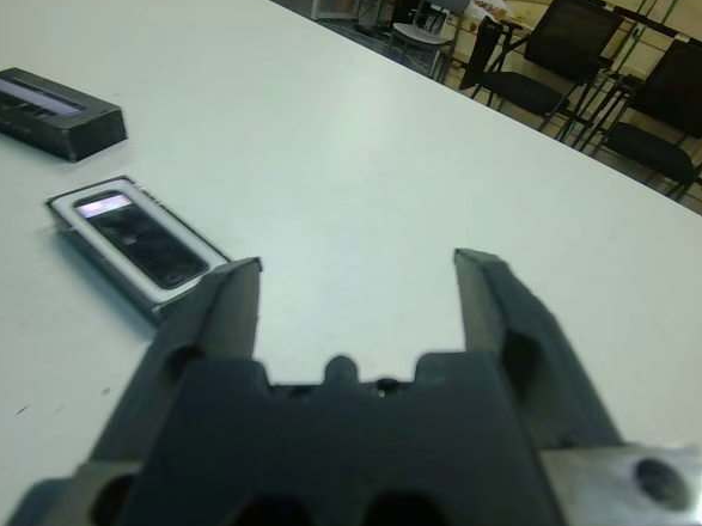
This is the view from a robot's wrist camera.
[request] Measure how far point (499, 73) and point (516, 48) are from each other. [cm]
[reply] 25.5
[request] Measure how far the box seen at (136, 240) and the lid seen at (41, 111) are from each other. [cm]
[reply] 15.6
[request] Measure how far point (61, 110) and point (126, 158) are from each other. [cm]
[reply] 5.1
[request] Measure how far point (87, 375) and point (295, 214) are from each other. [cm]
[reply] 16.4
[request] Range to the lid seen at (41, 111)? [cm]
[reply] 25.2
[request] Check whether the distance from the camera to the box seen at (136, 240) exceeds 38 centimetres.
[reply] no
